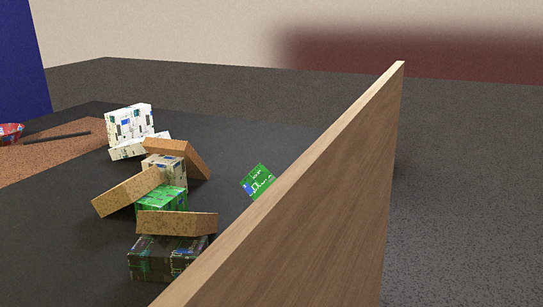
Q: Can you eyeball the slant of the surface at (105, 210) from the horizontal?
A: 90 deg
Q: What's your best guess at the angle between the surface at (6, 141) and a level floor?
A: 54 deg
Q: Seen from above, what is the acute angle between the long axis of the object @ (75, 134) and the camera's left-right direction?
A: 30 deg
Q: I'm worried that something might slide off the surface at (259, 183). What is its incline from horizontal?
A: 39 deg
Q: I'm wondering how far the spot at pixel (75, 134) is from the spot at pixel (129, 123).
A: 8.0 in
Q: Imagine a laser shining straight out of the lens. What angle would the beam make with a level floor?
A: 22 deg
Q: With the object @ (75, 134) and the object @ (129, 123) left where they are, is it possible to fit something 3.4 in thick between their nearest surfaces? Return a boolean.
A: true
